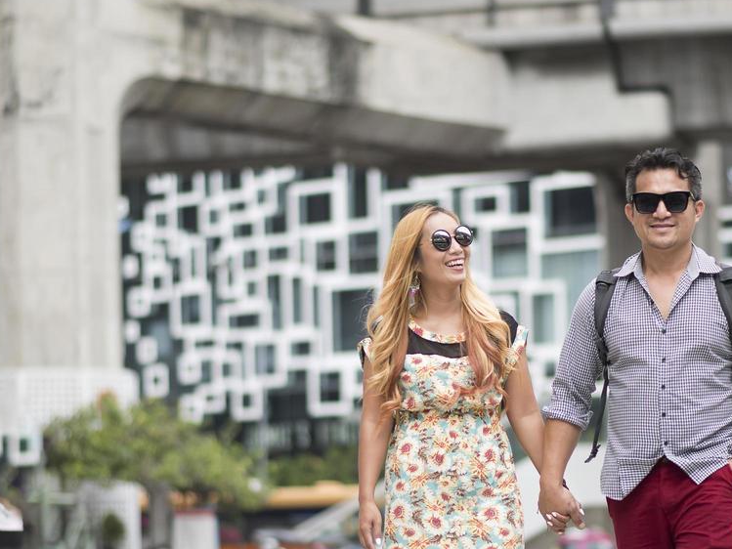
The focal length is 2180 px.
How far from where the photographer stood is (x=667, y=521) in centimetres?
716

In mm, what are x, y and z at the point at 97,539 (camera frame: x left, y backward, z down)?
(3849, -31276, 3802)

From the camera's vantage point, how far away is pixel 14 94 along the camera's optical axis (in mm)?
30298

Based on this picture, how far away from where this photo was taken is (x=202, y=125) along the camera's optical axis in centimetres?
3370

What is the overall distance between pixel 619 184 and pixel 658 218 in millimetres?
30557

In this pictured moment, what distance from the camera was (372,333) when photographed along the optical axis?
7630 mm

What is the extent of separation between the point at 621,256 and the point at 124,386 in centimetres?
1061

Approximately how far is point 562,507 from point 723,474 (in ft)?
1.80

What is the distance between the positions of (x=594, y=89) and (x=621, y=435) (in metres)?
28.2

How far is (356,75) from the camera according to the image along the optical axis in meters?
32.8

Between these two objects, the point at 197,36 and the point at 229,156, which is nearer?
the point at 197,36

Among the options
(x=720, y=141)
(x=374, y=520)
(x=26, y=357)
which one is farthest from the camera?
(x=720, y=141)

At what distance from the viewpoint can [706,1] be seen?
111 ft

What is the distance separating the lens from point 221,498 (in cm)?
3175

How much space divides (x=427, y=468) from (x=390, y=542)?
28 cm

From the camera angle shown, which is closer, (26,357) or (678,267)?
(678,267)

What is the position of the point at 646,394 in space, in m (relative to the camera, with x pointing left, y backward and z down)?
(-0.94, -7.27, 0.40)

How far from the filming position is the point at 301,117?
33332 mm

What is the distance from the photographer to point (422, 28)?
34750 mm

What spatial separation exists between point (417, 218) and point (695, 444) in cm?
128

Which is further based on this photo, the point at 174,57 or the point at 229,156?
the point at 229,156

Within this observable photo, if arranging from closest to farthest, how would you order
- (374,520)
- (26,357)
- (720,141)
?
1. (374,520)
2. (26,357)
3. (720,141)

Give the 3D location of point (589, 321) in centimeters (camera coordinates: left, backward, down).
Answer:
(-78, -754, 16)
